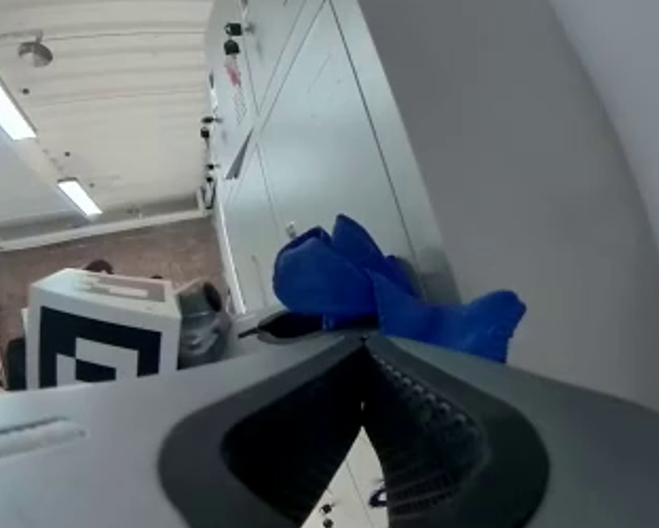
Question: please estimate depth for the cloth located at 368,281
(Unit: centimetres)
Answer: 15.7 cm

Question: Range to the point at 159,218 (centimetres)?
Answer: 458.1 cm

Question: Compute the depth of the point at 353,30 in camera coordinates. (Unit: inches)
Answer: 6.9 in

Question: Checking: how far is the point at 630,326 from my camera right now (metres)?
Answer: 0.248 m

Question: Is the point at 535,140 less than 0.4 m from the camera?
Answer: yep

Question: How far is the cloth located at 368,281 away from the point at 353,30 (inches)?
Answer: 6.5 in

